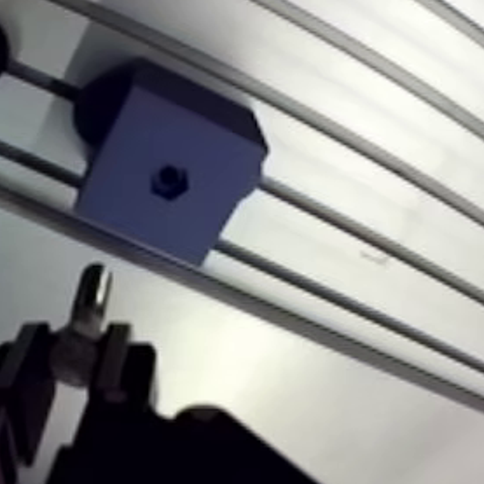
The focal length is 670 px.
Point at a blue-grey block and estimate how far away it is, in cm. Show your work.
Location: (177, 156)
Edges: (124, 235), (194, 85)
Size in pixels = √((194 - 124)² + (235 - 85)²) = 166 px
Real size ≈ 8.8 cm
Distance = focal length · real size / size in pixels = 670 · 8.8 / 166 = 35.5 cm
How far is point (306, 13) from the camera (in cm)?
36.4
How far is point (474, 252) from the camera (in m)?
0.439
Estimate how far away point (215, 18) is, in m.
0.356
